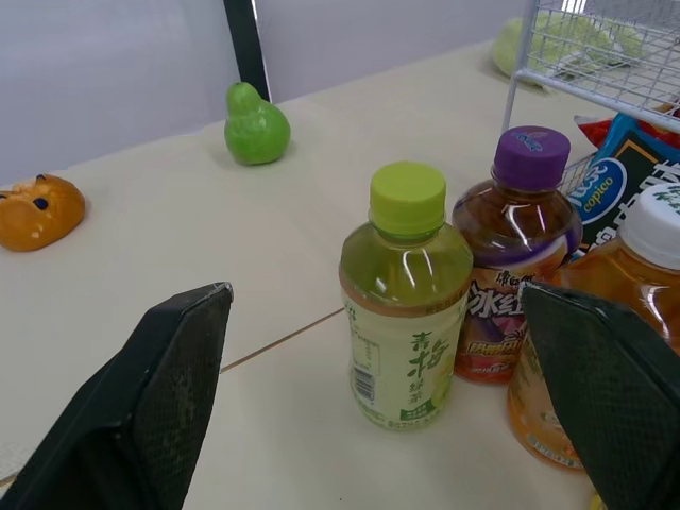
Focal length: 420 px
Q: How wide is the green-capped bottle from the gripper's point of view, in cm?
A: 5.6cm.
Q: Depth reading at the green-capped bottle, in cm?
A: 17.1cm.
